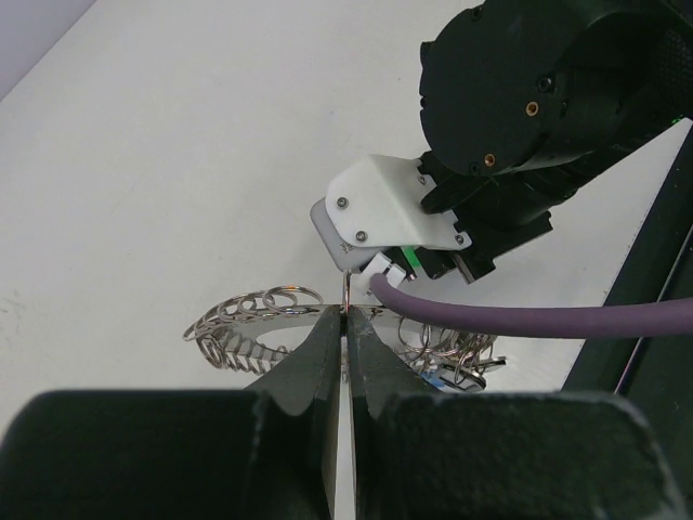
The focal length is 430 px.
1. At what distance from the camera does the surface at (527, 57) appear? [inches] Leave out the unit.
5.0
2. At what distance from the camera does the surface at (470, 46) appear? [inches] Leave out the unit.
5.5
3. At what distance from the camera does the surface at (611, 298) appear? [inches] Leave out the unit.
13.1
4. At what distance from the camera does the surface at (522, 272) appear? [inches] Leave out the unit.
13.7
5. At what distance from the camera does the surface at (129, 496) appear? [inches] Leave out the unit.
1.2
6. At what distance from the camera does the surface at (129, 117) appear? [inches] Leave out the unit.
18.9
